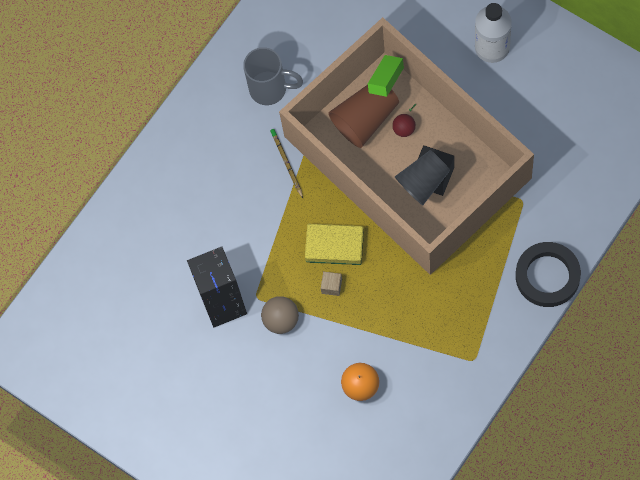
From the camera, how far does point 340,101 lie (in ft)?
12.284

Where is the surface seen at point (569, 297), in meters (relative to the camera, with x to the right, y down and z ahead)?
(0.441, 0.102, 3.581)

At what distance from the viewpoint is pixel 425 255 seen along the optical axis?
3546 mm

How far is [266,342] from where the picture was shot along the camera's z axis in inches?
141.89

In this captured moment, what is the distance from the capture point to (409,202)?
367.0cm

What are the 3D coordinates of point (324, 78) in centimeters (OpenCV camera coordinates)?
(0.8, -29.0, 363.4)

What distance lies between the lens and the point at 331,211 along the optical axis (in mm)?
3677

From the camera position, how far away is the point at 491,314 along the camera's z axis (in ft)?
11.794

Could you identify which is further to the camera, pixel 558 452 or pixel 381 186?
pixel 558 452

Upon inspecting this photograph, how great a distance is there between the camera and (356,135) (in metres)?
3.713

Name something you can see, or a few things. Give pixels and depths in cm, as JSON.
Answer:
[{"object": "ball", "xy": [404, 125], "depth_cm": 367.6}]

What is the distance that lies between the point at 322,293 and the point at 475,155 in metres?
0.381

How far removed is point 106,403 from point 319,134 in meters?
0.629

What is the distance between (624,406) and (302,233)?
894 millimetres

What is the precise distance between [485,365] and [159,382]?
1.896 ft

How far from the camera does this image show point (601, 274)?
13.958 ft

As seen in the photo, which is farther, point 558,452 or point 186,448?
point 558,452

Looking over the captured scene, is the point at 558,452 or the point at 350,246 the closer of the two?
the point at 350,246
